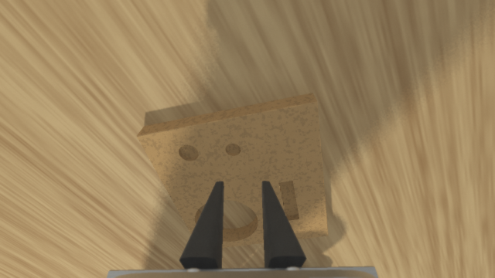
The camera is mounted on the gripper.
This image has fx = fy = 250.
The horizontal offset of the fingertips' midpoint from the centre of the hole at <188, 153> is 4 centimeters.
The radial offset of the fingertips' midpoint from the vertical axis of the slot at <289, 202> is 7 centimeters.
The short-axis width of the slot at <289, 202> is 1 centimeter.
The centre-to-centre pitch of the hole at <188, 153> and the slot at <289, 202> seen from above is 9 centimeters.
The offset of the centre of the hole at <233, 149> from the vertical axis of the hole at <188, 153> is 3 centimeters.
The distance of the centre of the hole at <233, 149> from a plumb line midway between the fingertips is 1 centimeter.
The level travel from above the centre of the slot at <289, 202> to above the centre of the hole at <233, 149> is 7 centimeters.
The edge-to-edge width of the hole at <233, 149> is 1 centimeter.
